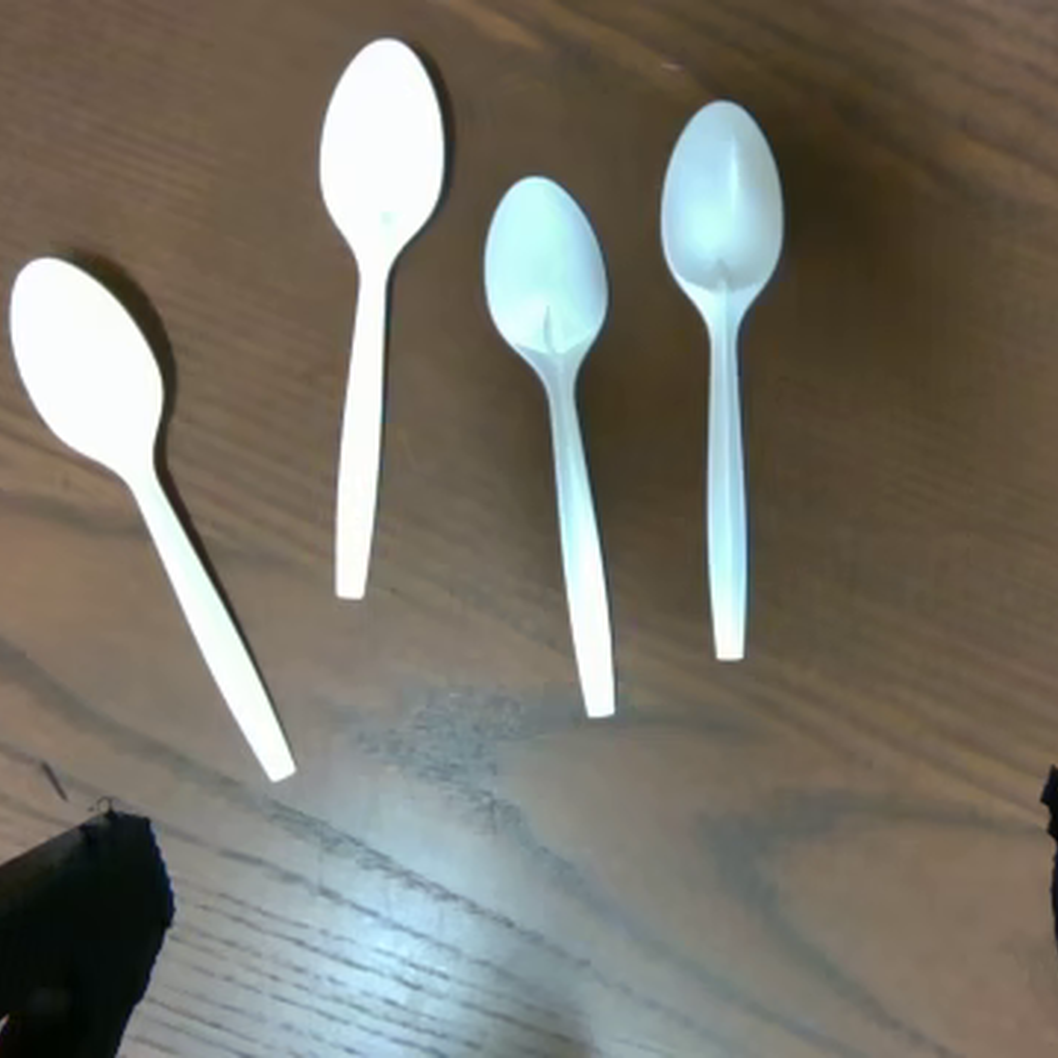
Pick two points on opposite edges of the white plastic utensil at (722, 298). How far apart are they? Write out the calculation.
Real span ~ 17.0 cm
Opposite edges: (722, 101), (722, 656)
Apparent span = 656 - 101 = 555 px
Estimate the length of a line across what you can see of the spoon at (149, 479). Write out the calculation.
Real span ~ 14.3 cm
Opposite edges: (29, 263), (264, 684)
Apparent span = sqrt((264 - 29)**2 + (684 - 263)**2) = 482 px
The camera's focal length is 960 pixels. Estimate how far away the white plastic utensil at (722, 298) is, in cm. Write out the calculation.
Depth = focal length * real span / apparent span = 960 * 17.0 / 555 = 29.4 cm
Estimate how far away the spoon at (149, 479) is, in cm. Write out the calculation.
Depth = focal length * real span / apparent span = 960 * 14.3 / 482 = 28.5 cm
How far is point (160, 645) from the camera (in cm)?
28.6
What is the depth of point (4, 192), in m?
0.294
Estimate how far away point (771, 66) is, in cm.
30.5
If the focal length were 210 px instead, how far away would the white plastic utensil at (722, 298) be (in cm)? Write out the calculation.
Depth = focal length * real span / apparent span = 210 * 17.0 / 555 = 6.4 cm
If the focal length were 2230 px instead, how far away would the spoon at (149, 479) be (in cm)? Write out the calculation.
Depth = focal length * real span / apparent span = 2230 * 14.3 / 482 = 66.2 cm
